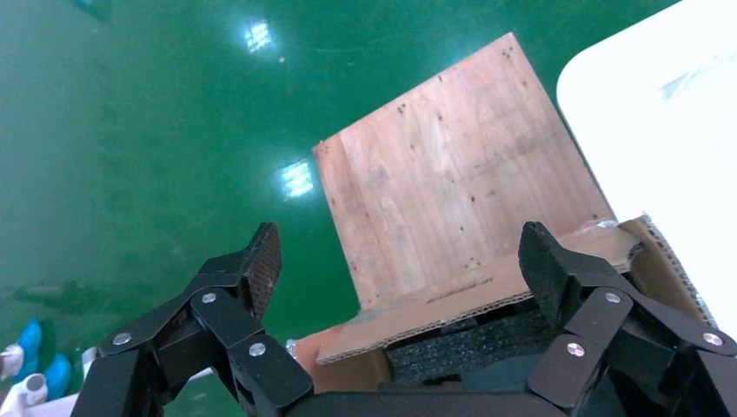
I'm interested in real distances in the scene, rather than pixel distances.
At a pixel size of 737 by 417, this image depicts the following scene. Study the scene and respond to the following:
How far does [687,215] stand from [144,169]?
751mm

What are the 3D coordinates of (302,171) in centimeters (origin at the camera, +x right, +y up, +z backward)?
(-9.2, 5.7, -52.2)

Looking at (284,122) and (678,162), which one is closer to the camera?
(678,162)

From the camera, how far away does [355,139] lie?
486 mm

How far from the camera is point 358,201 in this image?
48.7 centimetres

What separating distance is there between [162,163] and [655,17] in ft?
2.24

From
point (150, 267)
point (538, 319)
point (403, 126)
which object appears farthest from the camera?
point (150, 267)

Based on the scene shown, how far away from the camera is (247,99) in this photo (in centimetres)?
55.7

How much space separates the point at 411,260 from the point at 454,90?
0.21 m

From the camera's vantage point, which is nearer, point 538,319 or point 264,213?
point 538,319

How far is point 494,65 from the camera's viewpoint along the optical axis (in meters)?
0.42

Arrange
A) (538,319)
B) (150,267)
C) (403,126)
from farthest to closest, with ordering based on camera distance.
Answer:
1. (150,267)
2. (403,126)
3. (538,319)

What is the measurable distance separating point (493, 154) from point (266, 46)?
0.36 metres

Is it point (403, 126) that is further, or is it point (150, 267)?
point (150, 267)

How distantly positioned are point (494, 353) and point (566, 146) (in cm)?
22.5

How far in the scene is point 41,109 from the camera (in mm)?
752

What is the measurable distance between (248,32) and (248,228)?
0.946ft

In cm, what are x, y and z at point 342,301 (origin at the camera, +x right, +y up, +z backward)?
(-3.5, -11.8, -50.0)

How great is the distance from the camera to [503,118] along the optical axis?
41.7 centimetres

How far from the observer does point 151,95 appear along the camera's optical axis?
632mm

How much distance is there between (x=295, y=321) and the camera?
530mm

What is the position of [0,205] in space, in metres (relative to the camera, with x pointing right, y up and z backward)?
(-0.797, 0.016, -0.811)

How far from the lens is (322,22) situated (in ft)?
1.66
